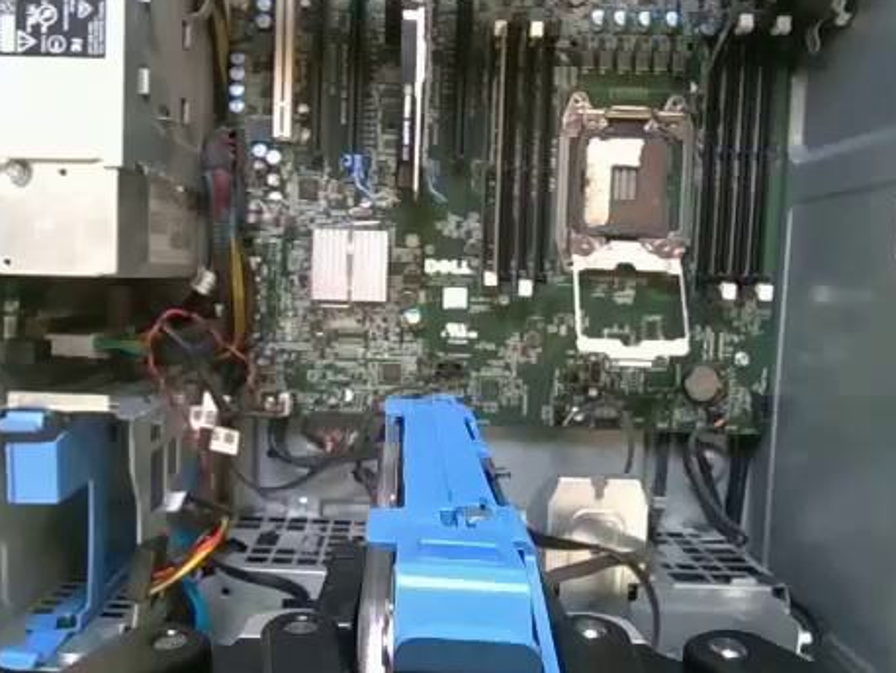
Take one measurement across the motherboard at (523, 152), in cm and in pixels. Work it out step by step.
Real size ≈ 31.0 cm
Edges: (243, 140), (776, 164)
Size in pixels = √((776 − 243)² + (164 − 140)²) = 534 px
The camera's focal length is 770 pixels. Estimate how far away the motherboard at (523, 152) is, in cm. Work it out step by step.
Distance = focal length × real size / size in pixels = 770 × 31.0 / 534 = 44.7 cm
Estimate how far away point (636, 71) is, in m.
0.44
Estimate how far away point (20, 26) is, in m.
0.30
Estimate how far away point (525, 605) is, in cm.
9.2
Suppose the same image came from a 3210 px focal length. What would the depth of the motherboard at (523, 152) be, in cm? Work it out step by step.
Distance = focal length × real size / size in pixels = 3210 × 31.0 / 534 = 186.3 cm
